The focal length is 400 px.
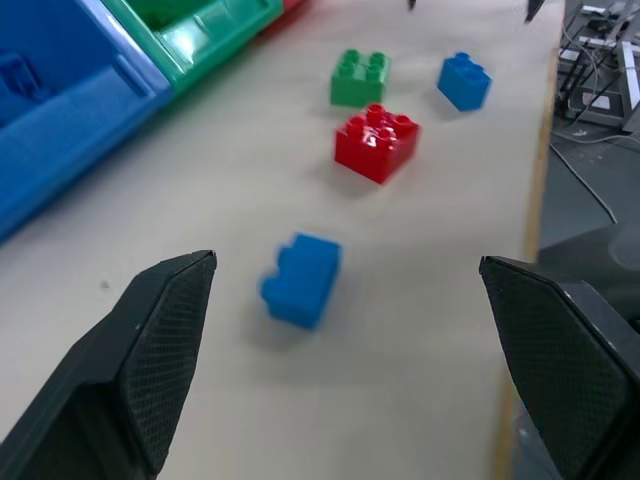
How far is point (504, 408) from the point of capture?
0.13 meters

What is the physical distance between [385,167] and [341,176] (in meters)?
0.03

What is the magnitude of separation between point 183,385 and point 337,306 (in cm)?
8.8

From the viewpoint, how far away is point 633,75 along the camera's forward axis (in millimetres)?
1362

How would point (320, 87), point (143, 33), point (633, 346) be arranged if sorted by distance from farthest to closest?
point (320, 87) → point (143, 33) → point (633, 346)

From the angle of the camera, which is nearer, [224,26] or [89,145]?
[89,145]

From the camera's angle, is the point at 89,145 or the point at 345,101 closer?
the point at 89,145

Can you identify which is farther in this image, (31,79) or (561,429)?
(31,79)

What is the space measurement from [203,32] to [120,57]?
6.1 centimetres

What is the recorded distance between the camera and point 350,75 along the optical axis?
24.5cm

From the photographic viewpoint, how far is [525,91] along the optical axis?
10.17 inches

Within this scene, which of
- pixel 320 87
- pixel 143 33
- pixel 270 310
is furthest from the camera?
pixel 320 87

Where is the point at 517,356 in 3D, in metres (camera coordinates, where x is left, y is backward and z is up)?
(-0.043, -0.085, -0.025)

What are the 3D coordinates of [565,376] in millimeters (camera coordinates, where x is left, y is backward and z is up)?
(-43, -69, -24)

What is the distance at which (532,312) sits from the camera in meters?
0.08

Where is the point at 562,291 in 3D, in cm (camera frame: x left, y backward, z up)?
(-4.5, -7.3, -0.9)

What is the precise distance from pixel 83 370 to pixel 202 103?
22.8cm

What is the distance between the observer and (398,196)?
0.657 feet

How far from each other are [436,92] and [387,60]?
0.04m

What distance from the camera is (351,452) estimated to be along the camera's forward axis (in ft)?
0.40

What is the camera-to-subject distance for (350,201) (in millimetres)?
199

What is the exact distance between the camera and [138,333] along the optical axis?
0.206 ft

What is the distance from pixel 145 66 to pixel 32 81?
88 millimetres
